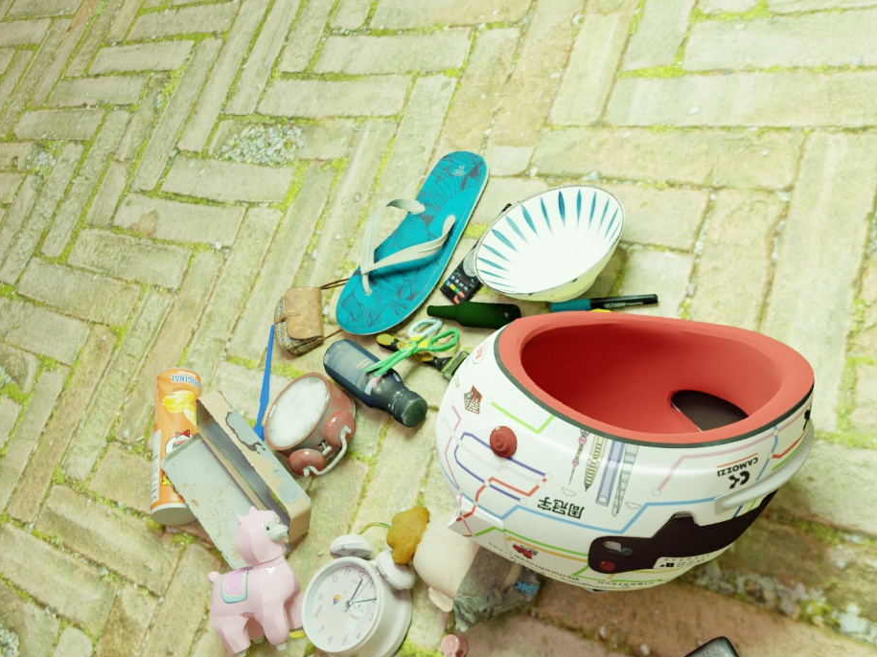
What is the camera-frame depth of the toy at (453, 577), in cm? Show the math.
Edge pixels: (392, 517), (527, 603)
Physical span across the view: about 16.5 cm
Span in pixels = sqrt((527 - 392)^2 + (603 - 517)^2) = 160 px
Focal length: about 880 px
Depth = focal length * physical span / span in pixels = 880 * 16.5 / 160 = 90.8 cm
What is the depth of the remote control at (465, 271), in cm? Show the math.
Edge pixels: (512, 205), (442, 292)
Physical span across the view: about 14.0 cm
Span in pixels = sqrt((512 - 442)^2 + (292 - 205)^2) = 112 px
Depth = focal length * physical span / span in pixels = 880 * 14.0 / 112 = 110.0 cm
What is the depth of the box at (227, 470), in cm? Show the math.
Edge pixels: (197, 399), (301, 539)
Physical span across the view: about 21.5 cm
Span in pixels = sqrt((301 - 197)^2 + (539 - 399)^2) = 174 px
Depth = focal length * physical span / span in pixels = 880 * 21.5 / 174 = 108.7 cm
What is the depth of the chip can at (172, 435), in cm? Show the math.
Edge pixels: (178, 368), (171, 525)
Physical span across the view: about 21.5 cm
Span in pixels = sqrt((178 - 171)^2 + (525 - 368)^2) = 157 px
Depth = focal length * physical span / span in pixels = 880 * 21.5 / 157 = 120.5 cm
